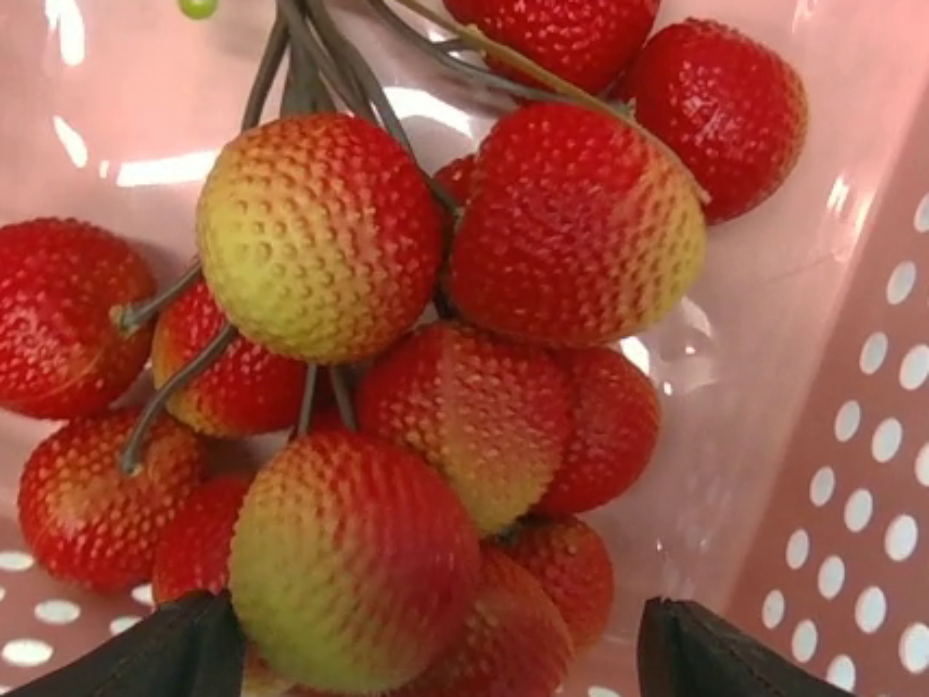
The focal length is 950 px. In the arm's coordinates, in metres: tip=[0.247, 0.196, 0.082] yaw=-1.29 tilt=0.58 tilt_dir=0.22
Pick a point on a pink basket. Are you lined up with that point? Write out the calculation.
Pink basket: pixel (901, 352)
Spot straight below the gripper: (438, 607)
Gap right in the image ≈ 0.093 m
Gap up in the image ≈ 0.034 m
Image right, in the arm's axes = (cos(yaw), sin(yaw)) = (cos(-1.29), sin(-1.29)) = (0.277, -0.961)
Image up, in the arm's axes = (-sin(yaw), cos(yaw)) = (0.961, 0.277)
Move = gap right * image right + gap up * image up = 0.093 * (0.277, -0.961) + 0.034 * (0.961, 0.277) = (0.058, -0.080) m
Goal = tip + move = (0.247, 0.196) + (0.058, -0.080) = (0.305, 0.116) m
Length of the move = sqrt(0.058^2 + (-0.080)^2) = 0.099 m
Lined up (within 0.02 m)? 0.099 >= 0.02, so no
